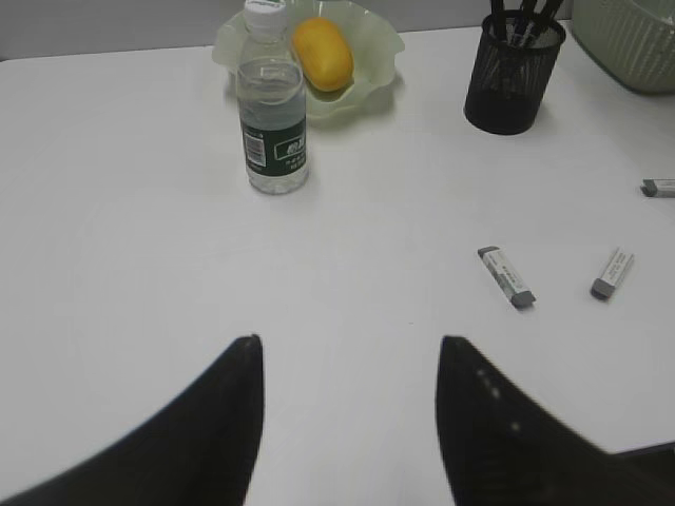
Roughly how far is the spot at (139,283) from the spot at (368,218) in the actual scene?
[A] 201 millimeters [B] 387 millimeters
[A] 201 millimeters
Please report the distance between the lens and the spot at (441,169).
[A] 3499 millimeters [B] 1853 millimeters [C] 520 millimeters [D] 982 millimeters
[C] 520 millimeters
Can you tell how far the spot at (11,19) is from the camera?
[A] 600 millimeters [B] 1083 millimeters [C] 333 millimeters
[A] 600 millimeters
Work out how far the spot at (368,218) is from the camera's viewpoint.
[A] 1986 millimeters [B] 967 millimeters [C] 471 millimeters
[C] 471 millimeters
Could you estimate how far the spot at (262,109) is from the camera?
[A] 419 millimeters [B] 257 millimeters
[A] 419 millimeters
